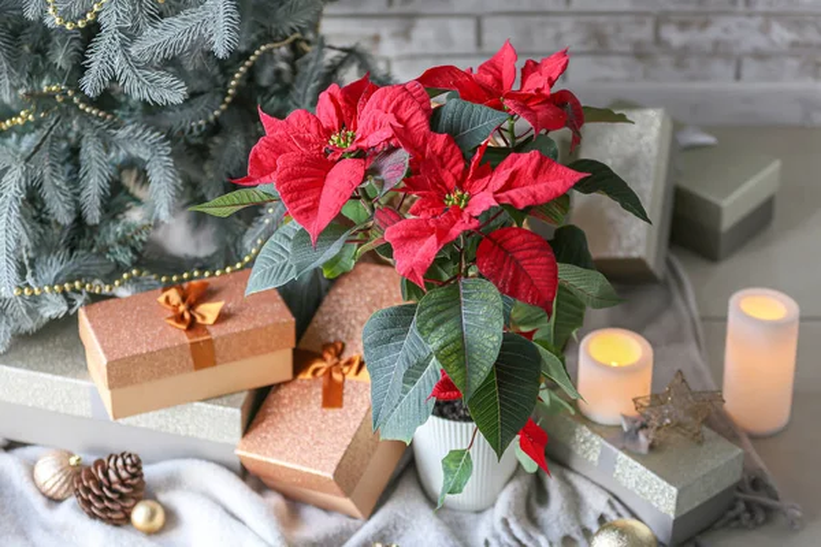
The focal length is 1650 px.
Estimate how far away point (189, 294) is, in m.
1.577
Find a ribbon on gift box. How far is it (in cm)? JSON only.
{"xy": [193, 319], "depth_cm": 156.3}
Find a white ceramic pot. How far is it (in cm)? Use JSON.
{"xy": [480, 457], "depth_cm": 151.0}
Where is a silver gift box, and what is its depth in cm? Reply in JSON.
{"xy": [649, 183], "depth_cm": 180.1}
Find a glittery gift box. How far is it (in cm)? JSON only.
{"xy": [319, 431], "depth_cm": 154.1}
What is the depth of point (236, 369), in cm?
156.7
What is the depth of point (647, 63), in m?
2.176
